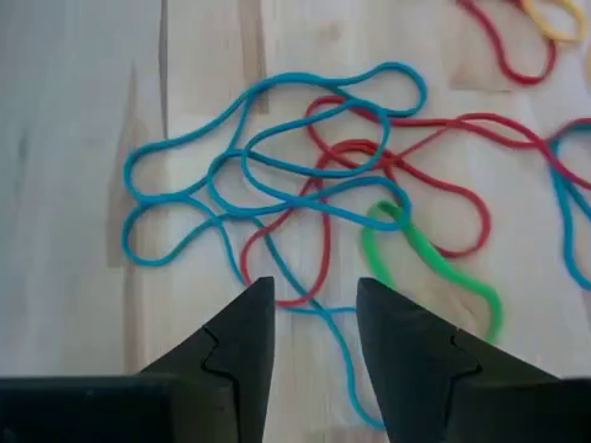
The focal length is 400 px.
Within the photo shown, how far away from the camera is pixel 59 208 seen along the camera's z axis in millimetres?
150

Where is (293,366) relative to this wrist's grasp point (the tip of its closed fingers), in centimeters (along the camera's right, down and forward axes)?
(-0.7, 3.4, 3.9)

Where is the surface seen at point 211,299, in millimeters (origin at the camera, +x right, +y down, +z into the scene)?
(-32, 30, 150)

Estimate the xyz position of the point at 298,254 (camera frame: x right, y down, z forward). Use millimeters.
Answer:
(1, 13, 160)

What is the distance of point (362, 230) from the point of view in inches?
6.57

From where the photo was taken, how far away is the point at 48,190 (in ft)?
0.49

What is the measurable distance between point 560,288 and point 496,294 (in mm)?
31

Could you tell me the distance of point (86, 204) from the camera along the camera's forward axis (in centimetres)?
15.2

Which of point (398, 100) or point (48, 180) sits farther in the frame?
point (398, 100)

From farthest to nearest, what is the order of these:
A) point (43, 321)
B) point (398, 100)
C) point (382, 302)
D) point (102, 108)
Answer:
1. point (398, 100)
2. point (102, 108)
3. point (43, 321)
4. point (382, 302)

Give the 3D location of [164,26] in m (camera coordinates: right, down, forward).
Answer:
(-0.059, -0.088, 0.177)

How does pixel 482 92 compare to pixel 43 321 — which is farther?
pixel 482 92

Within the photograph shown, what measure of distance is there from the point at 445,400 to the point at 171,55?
17.0 cm

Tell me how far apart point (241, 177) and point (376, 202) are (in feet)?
0.19

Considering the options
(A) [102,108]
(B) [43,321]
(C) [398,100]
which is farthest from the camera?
(C) [398,100]

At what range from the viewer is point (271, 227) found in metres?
0.16

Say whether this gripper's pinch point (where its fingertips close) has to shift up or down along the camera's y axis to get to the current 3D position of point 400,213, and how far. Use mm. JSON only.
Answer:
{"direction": "up", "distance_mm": 23}

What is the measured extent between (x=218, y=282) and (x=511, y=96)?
0.17 m

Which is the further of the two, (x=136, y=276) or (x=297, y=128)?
(x=297, y=128)

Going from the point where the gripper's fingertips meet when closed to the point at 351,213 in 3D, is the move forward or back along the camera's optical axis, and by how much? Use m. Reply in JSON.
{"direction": "forward", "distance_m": 0.056}

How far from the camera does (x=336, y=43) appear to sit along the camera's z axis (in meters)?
0.19

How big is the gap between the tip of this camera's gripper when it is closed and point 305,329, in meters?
0.05

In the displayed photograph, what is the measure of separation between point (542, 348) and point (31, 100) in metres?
0.23

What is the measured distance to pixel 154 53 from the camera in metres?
0.17

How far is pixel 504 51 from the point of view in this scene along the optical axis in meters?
0.20

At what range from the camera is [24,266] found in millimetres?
143
